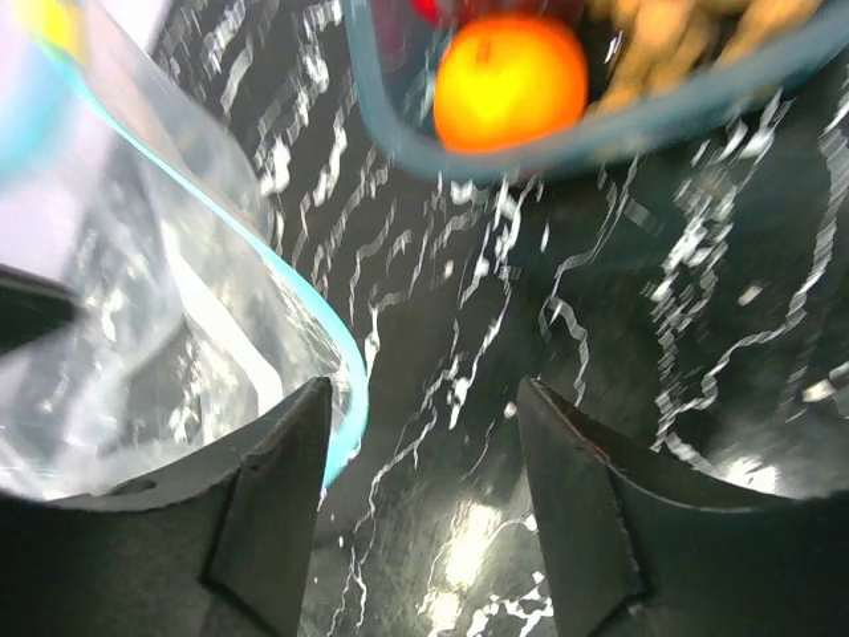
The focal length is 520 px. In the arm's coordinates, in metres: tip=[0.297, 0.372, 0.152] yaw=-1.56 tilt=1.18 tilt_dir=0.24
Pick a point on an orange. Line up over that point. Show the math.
Orange: pixel (511, 76)
Spot straight below the gripper: (555, 420)
Gap right in the picture ≈ 0.012 m, ignoring height (the point only appears left of the landing spot because of the viewpoint)
Gap up in the picture ≈ 0.148 m
Picture right, in the arm's axes = (cos(yaw), sin(yaw)) = (cos(-1.56), sin(-1.56)) = (0.011, -1.000)
Picture up, in the arm's axes = (-sin(yaw), cos(yaw)) = (1.000, 0.011)
Move = gap right × picture right + gap up × picture up = 0.012 × (0.011, -1.000) + 0.148 × (1.000, 0.011) = (0.148, -0.010) m
New position = tip + move = (0.297, 0.372) + (0.148, -0.010) = (0.445, 0.362) m
Length of the move = √(0.148² + (-0.010)²) = 0.148 m
Lined up before the move (within 0.02 m)? 0.148 ≥ 0.02, so no
